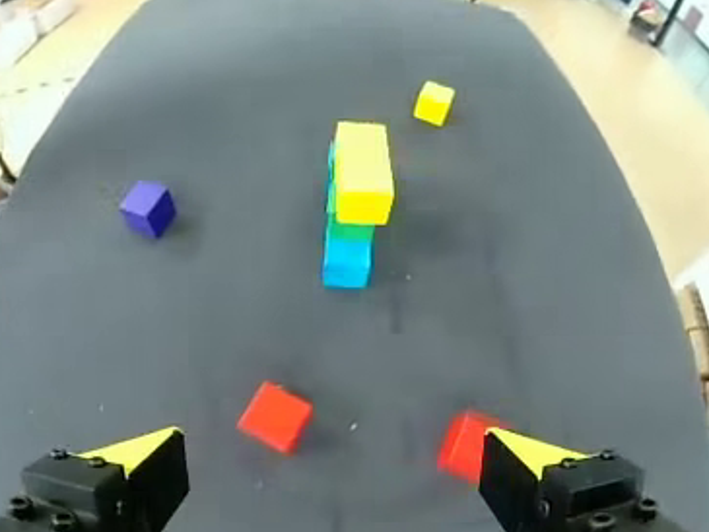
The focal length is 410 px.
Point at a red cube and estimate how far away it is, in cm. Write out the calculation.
Pixel: (272, 420)
Opposite edges: (250, 403), (302, 431)
Size in the image = √((302 − 250)² + (431 − 403)²) = 59 px
Real size ≈ 3.2 cm
Depth = focal length × real size / size in the image = 410 × 3.2 / 59 = 22.2 cm
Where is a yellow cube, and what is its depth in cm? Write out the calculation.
Pixel: (364, 158)
Opposite edges: (335, 173), (391, 173)
Size in the image = 391 − 335 = 56 px
Real size ≈ 3.2 cm
Depth = focal length × real size / size in the image = 410 × 3.2 / 56 = 23.4 cm
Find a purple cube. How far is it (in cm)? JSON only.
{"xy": [148, 208], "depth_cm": 27.4}
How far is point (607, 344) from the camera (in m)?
0.286
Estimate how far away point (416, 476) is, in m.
0.232
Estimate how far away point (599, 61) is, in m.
2.251
